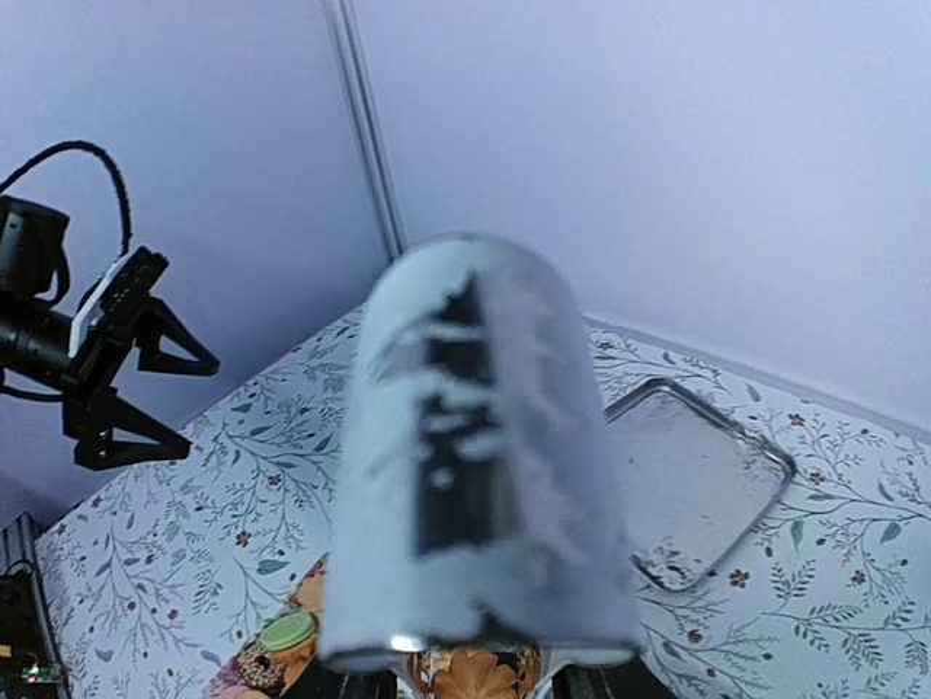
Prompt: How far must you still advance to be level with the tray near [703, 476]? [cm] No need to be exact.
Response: Roughly 25 cm

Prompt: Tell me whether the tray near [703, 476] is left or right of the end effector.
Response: Right

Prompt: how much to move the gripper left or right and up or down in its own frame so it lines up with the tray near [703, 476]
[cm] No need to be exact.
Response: 21 cm to the right, 19 cm down

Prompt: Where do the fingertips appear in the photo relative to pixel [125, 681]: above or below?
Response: Above

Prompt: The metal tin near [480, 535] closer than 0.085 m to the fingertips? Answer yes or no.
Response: Yes

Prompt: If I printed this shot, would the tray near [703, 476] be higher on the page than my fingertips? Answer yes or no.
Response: Yes

